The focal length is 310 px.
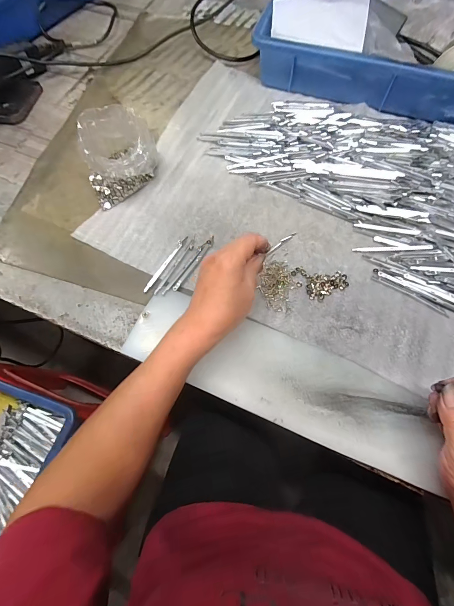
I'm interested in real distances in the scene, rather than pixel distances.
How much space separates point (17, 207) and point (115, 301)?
212 mm

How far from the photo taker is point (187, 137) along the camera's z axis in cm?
47.5

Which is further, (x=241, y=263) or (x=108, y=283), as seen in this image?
(x=108, y=283)

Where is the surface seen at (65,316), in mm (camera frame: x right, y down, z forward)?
(-196, 17, 371)

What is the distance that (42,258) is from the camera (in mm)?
405

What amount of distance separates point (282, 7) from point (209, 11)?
0.218 m

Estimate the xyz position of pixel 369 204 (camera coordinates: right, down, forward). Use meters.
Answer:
(0.189, -0.130, 0.407)

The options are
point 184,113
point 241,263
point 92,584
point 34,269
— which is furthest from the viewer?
point 184,113

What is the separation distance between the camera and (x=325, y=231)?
412mm

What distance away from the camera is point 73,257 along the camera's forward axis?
0.402 metres

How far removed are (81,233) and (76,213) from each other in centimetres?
4.5

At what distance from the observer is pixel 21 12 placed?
1.745 ft

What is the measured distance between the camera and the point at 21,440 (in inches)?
17.25

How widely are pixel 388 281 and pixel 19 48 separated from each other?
66.7 cm

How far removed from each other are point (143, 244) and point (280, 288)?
188 mm

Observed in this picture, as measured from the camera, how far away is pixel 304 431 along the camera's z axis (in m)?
0.312

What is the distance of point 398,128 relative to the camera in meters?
0.443

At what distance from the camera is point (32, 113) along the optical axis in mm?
497

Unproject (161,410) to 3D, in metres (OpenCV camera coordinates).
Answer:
(-0.058, 0.095, 0.272)

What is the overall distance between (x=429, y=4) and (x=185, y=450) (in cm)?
70.8

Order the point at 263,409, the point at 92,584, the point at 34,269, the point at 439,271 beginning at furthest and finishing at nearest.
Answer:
the point at 34,269 → the point at 439,271 → the point at 263,409 → the point at 92,584

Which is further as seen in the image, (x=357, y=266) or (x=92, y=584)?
(x=357, y=266)

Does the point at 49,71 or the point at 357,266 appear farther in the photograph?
the point at 49,71
